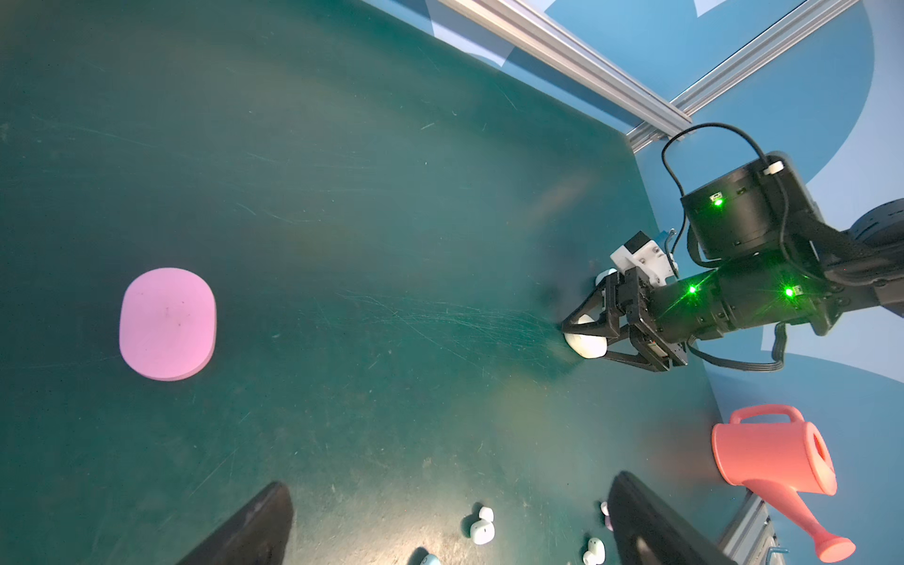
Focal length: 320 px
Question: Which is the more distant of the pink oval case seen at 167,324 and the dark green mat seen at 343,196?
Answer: The dark green mat

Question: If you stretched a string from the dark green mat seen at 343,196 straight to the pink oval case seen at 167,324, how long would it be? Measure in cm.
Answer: About 15.6 cm

